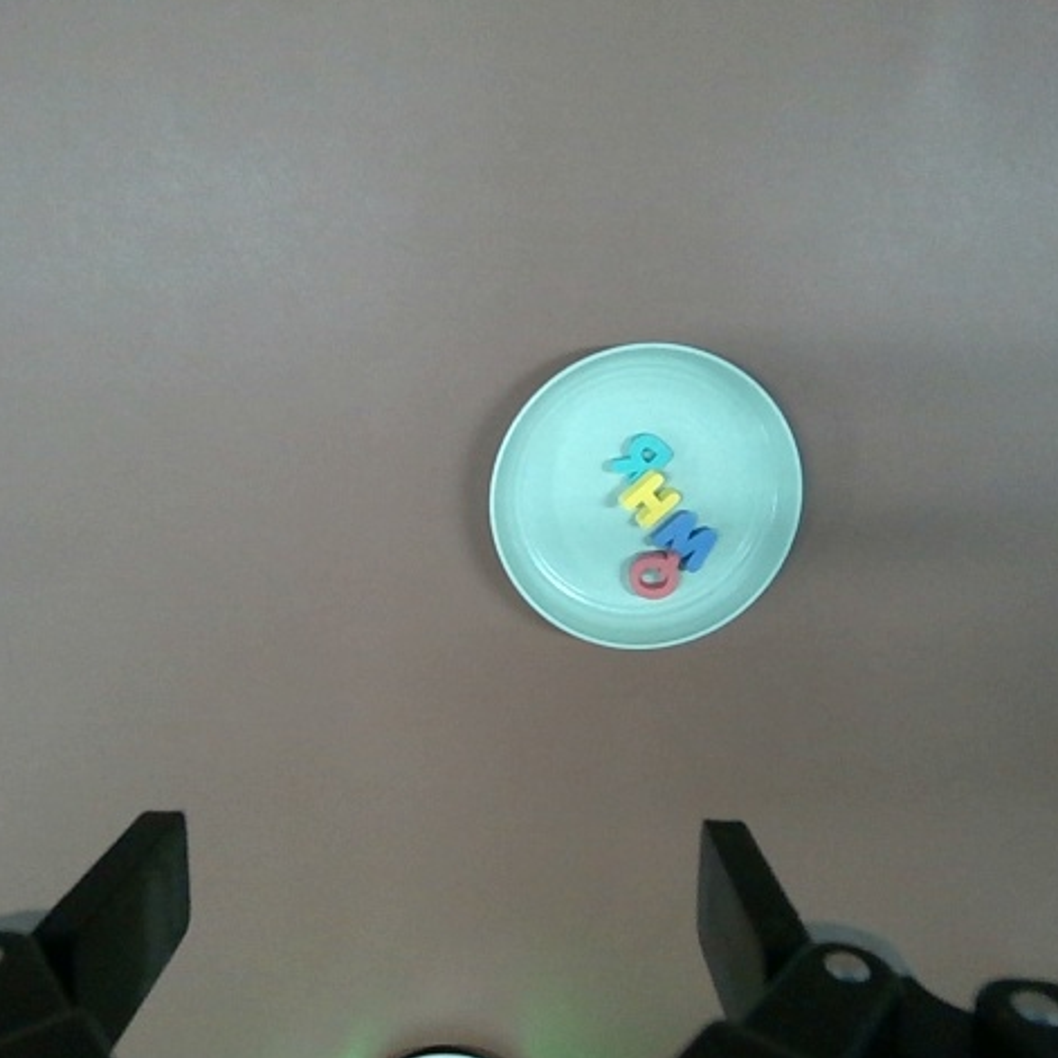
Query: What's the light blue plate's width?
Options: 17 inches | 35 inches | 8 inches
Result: 8 inches
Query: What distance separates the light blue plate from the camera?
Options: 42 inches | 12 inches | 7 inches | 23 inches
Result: 23 inches
